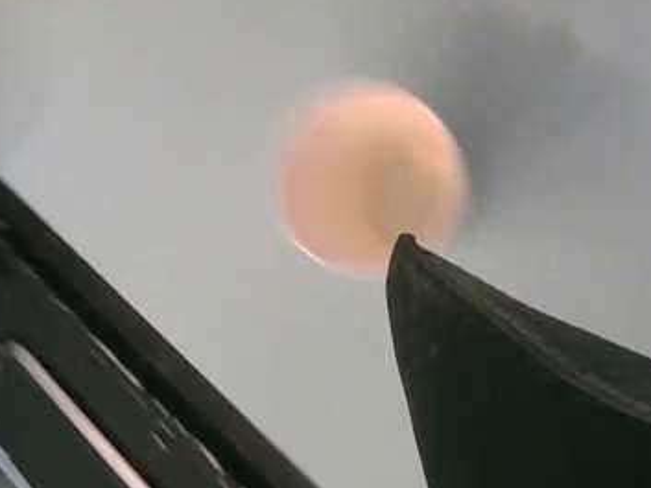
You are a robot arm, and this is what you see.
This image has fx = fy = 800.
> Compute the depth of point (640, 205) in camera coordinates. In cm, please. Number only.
45
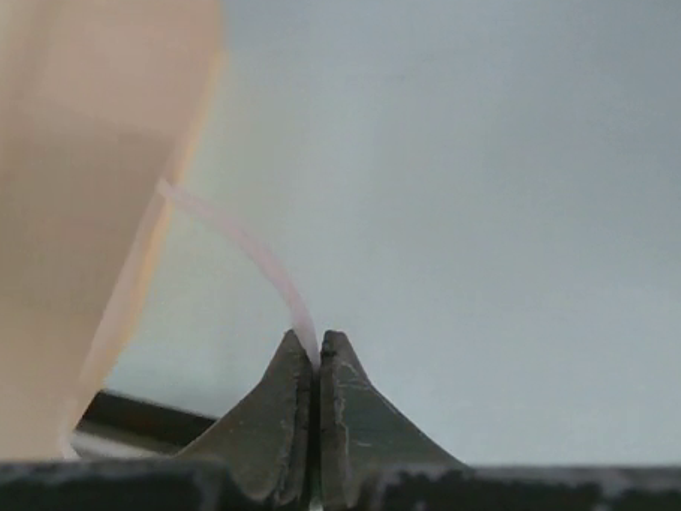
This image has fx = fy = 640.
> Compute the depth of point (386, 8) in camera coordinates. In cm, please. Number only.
42
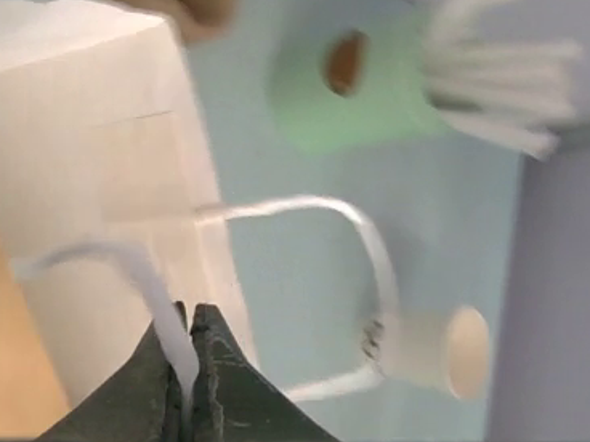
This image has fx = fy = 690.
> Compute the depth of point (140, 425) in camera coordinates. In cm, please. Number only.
8
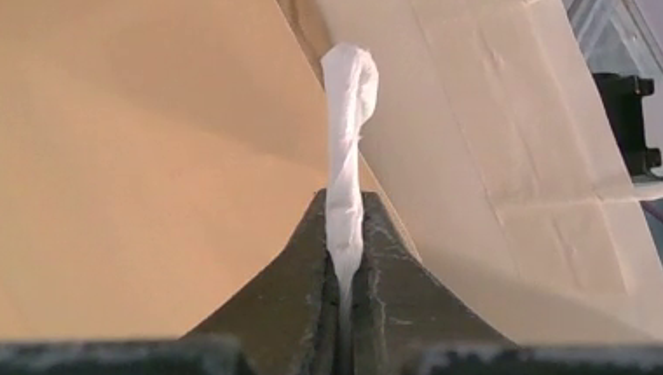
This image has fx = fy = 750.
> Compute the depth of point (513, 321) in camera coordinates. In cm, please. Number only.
29
